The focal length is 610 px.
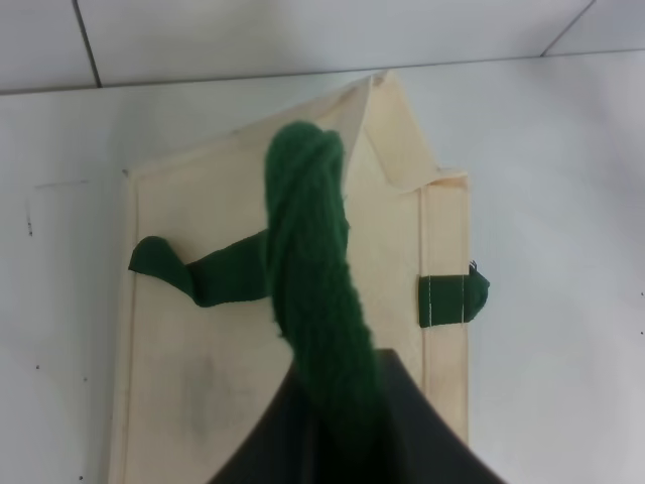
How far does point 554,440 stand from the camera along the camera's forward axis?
0.494m

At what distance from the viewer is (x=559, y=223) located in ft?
1.765

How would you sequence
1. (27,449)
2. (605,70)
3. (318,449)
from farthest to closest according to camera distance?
(605,70) > (27,449) > (318,449)

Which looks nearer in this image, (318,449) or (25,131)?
(318,449)

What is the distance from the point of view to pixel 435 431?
0.298 feet

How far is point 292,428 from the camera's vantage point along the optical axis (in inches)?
3.59

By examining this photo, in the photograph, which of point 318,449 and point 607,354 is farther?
point 607,354

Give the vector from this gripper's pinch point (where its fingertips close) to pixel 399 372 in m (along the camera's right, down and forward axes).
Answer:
(0.009, -0.008, -0.017)

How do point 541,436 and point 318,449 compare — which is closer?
point 318,449

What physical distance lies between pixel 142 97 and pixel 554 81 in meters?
0.369

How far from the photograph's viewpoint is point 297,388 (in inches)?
4.03

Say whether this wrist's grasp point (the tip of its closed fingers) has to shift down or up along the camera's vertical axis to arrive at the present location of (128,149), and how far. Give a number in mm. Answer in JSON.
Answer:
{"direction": "up", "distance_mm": 105}

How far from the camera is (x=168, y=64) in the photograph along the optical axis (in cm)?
46.6

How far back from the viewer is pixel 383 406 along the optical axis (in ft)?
0.320

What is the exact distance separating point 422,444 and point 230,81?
463 mm

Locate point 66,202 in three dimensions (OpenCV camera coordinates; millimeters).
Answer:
(-197, -33, 462)

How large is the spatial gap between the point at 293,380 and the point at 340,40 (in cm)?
41.2

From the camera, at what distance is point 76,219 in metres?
0.461

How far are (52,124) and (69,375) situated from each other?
7.49 inches

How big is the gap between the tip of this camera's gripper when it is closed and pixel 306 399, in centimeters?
2.6

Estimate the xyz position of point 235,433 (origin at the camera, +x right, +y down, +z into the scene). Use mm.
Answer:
(-63, 127, 417)

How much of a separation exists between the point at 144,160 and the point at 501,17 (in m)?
0.302

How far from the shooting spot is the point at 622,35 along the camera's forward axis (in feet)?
1.828

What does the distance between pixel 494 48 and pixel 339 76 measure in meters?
0.138

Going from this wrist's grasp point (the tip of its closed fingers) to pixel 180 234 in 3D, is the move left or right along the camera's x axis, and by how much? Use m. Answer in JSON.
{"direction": "left", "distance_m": 0.109}

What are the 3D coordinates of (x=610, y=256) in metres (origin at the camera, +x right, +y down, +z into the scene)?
(0.247, 0.009, 0.541)

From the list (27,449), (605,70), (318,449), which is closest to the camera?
(318,449)
